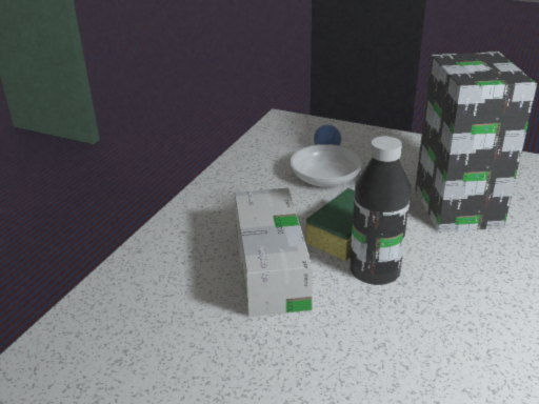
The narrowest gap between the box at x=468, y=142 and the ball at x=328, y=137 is 14.1 centimeters.
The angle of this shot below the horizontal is 32 deg.
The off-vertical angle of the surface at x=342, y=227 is 89 deg.
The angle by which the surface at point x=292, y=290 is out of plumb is 0 deg.
